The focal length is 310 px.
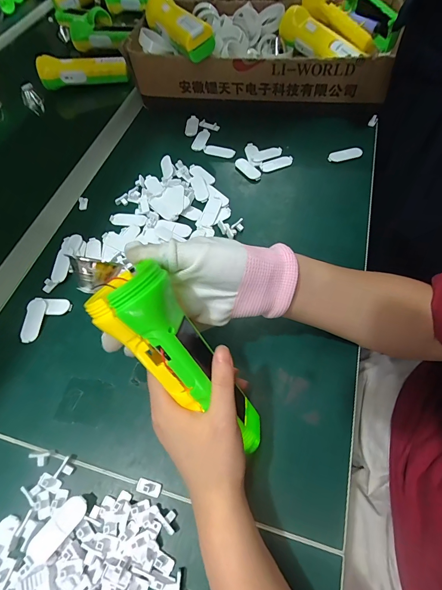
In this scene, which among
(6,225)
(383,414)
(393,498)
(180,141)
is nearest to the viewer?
(393,498)

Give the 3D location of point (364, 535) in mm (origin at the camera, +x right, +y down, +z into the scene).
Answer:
(154, 257, 317)

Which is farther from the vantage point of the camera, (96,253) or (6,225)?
(6,225)

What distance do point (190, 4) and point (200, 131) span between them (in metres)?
0.284

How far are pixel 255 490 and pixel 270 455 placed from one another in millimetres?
30

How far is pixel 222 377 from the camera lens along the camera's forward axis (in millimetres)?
207

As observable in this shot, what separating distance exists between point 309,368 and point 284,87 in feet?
1.391

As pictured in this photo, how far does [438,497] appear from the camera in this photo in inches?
11.18

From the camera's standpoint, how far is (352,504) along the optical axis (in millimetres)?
336

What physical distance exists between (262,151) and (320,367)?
0.332m

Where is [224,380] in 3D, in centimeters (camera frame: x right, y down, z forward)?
(0.2, 5.8, 20.7)

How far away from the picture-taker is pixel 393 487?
0.339 m

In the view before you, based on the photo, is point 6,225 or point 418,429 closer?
point 418,429

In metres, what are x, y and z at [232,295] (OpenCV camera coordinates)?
(0.009, 0.001, 0.230)

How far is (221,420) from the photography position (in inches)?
7.72

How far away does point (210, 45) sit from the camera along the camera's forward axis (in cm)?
43.3

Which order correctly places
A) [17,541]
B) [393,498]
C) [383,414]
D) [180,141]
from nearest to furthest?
[17,541]
[393,498]
[383,414]
[180,141]

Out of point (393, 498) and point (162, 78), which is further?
point (162, 78)

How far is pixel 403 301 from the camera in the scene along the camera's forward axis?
270 mm

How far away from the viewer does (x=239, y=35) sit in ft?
1.647

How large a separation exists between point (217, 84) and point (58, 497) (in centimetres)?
56.2

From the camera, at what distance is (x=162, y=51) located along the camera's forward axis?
46.7 centimetres

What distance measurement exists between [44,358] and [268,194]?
34.0 centimetres
